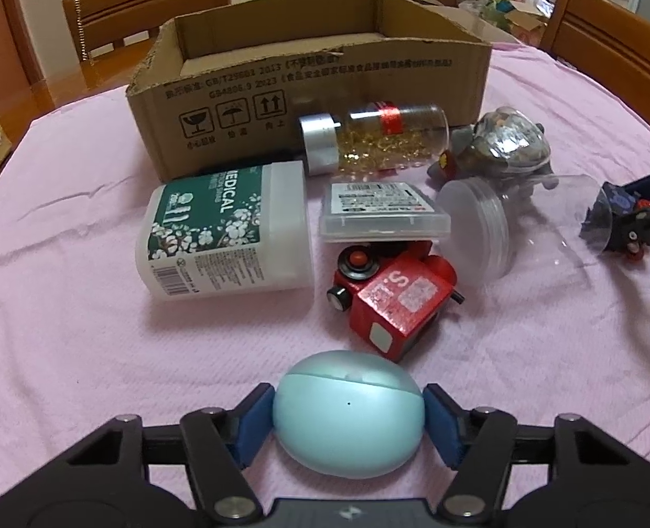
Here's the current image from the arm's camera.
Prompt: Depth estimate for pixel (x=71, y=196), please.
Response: 27 cm

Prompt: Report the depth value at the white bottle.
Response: 17 cm

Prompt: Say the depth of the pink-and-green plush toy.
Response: Not in view

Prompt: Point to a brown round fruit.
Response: Not visible

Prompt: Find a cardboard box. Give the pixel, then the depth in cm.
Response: (x=301, y=88), 23 cm

